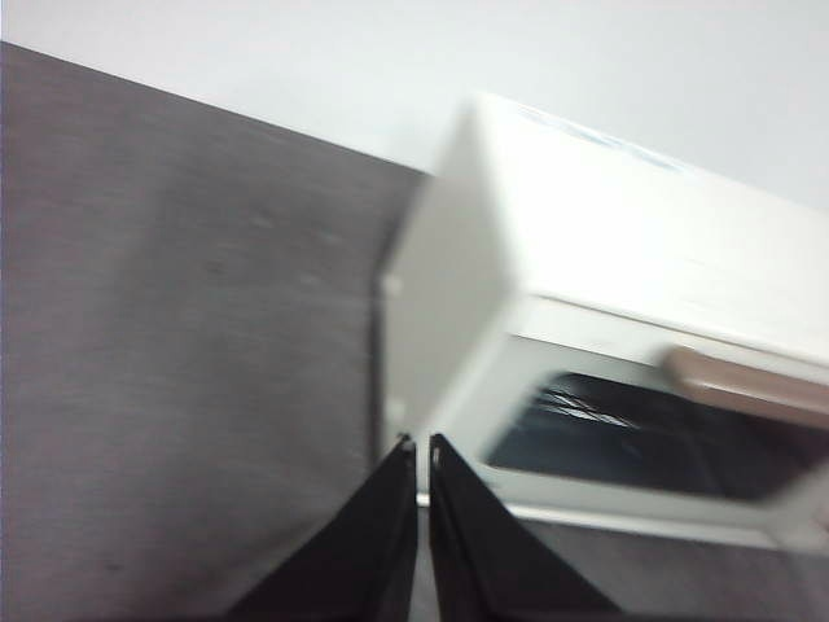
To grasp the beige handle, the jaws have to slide right.
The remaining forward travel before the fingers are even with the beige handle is 12 cm.
